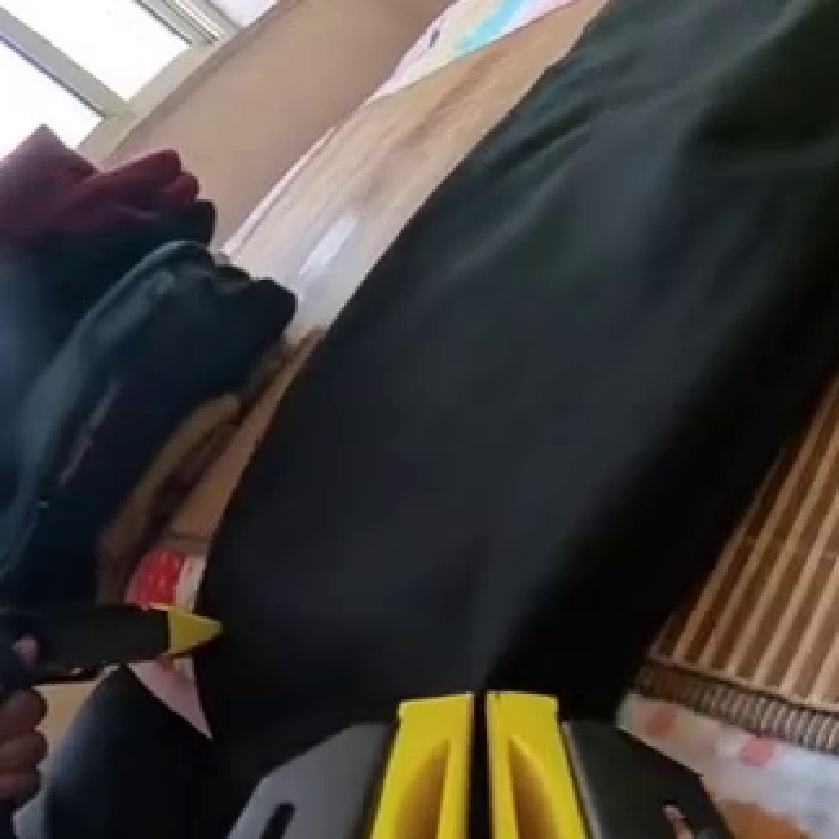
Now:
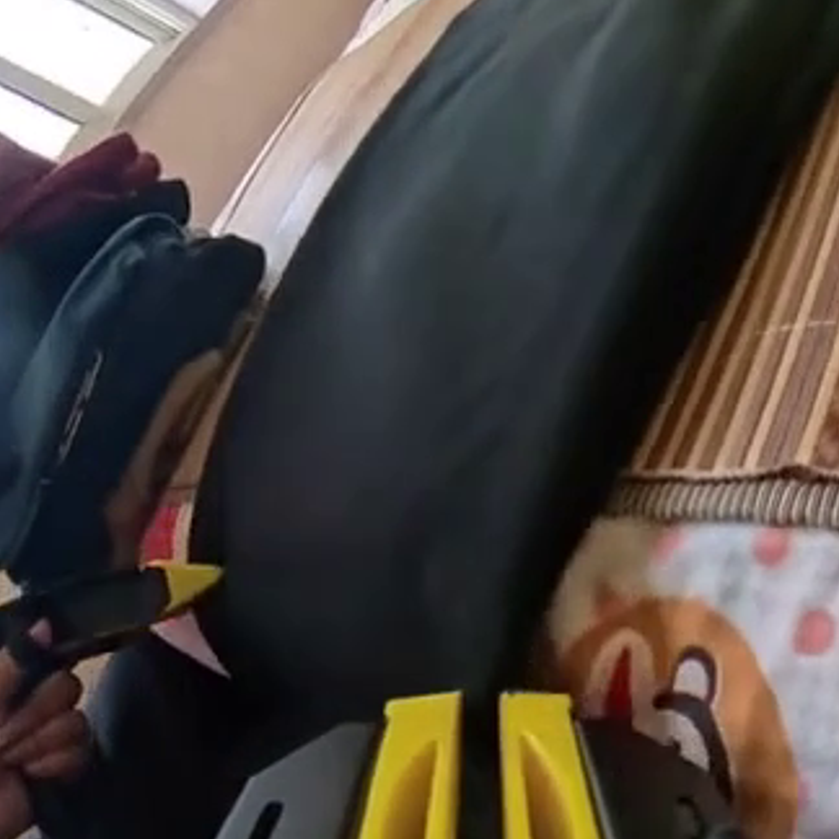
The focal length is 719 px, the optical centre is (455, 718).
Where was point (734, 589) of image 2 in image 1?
[823, 816]
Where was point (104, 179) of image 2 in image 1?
[142, 196]
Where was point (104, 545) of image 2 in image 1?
[91, 573]
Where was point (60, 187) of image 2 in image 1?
[97, 196]
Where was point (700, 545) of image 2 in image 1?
[795, 767]
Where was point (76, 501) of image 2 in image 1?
[71, 527]
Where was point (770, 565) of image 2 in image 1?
out of view
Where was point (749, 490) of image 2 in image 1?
out of view
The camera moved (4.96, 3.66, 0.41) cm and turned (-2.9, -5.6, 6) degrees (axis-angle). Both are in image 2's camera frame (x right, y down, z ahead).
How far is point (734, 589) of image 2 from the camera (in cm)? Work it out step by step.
Match in image 1: (823, 816)
Lens distortion: too large to triangulate
Estimated depth ≈ 16.1 cm
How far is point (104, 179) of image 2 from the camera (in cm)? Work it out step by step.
Match in image 1: (142, 196)
Lens distortion: too large to triangulate
Estimated depth ≈ 53.7 cm
